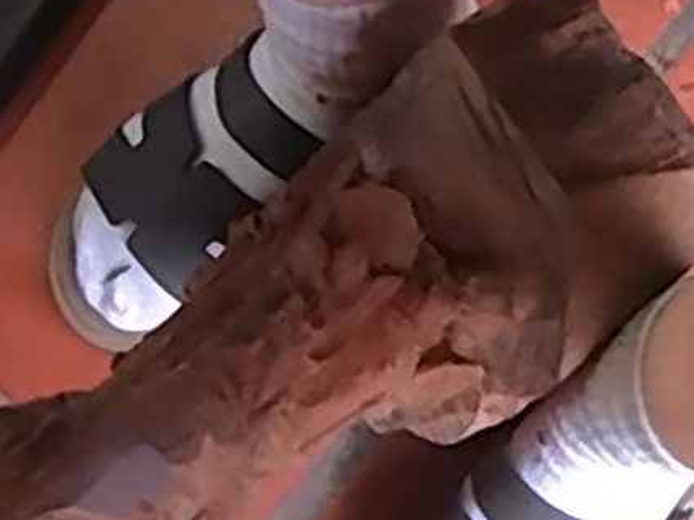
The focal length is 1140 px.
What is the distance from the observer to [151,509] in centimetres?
27.3

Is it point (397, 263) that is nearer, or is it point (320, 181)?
point (397, 263)

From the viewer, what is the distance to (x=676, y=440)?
0.362 m

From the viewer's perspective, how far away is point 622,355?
1.313ft

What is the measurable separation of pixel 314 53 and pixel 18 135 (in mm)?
201

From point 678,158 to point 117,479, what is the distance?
24.8 cm

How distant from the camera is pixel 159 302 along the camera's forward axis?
0.510m

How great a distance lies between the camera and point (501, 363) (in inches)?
16.33

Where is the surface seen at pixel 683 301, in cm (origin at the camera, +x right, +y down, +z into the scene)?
(11.0, 1.3, 36.4)

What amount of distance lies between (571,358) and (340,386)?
10.1cm

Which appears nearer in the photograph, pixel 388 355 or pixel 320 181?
pixel 388 355

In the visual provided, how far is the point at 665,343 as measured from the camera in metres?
0.365

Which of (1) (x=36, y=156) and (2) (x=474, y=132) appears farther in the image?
(1) (x=36, y=156)

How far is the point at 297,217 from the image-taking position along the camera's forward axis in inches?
15.20

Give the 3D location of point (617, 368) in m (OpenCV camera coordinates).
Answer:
(0.097, 0.039, 0.400)

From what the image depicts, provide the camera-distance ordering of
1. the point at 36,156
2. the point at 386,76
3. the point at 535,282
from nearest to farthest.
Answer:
the point at 535,282
the point at 386,76
the point at 36,156

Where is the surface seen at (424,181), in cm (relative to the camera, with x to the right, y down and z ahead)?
(2.8, -2.8, 40.3)

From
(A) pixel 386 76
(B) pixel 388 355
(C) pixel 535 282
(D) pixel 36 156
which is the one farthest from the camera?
(D) pixel 36 156

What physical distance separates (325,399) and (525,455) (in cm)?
13.7

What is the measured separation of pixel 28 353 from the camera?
0.564 meters

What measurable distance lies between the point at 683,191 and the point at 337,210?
0.136 m

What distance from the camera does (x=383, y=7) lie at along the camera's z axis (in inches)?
16.96

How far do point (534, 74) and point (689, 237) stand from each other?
0.302 ft
